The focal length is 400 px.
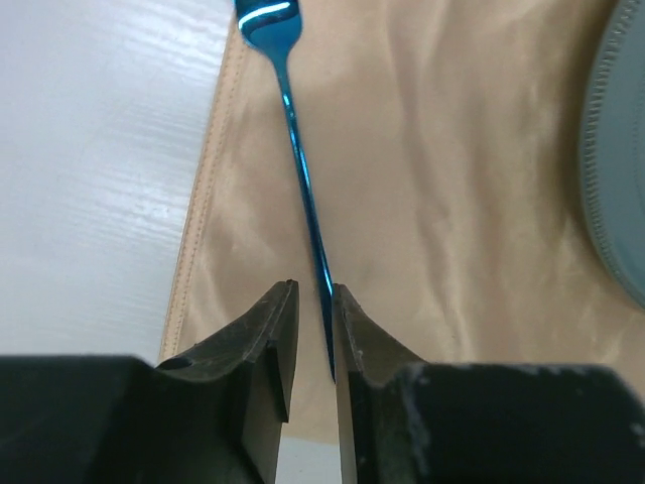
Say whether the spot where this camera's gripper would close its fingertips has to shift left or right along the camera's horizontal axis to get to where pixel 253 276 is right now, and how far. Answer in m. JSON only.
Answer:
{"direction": "left", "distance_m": 0.029}

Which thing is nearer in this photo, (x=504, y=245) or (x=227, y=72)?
(x=227, y=72)

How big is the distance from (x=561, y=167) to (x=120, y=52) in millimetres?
192

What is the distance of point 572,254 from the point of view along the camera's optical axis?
0.193 m

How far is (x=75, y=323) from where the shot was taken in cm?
17.9

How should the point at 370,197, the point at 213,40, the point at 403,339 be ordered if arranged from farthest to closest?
the point at 403,339, the point at 370,197, the point at 213,40

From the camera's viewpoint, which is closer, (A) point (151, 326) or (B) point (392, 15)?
(B) point (392, 15)

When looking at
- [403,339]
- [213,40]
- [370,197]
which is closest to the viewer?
[213,40]

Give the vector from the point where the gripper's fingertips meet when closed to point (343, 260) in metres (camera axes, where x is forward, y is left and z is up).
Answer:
(0.033, -0.012, 0.009)

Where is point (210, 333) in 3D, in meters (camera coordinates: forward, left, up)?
(0.187, 0.055, -0.041)

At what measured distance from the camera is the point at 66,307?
6.92 inches

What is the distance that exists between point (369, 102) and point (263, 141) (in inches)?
1.83

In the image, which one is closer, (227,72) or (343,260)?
(227,72)

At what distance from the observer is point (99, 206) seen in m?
0.164

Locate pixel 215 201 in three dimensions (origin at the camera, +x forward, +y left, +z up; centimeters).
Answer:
(16.8, 4.8, 1.9)

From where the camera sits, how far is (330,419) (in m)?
0.210

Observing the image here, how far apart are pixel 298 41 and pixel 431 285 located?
0.402 feet

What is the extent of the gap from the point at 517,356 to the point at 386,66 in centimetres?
16.1

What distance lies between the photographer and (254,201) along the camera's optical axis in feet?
0.558

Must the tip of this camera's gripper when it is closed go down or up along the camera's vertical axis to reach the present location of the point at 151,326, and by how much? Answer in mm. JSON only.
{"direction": "down", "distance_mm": 21}

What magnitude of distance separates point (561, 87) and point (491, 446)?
0.603 ft

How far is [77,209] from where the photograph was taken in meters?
0.163

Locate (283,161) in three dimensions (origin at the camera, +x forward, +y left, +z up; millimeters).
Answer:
(166, 18, 35)

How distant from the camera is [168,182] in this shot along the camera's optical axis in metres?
0.164

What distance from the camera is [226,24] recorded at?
5.84 inches

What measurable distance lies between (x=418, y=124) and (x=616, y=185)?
3.53 inches

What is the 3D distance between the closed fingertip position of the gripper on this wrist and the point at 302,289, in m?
0.037
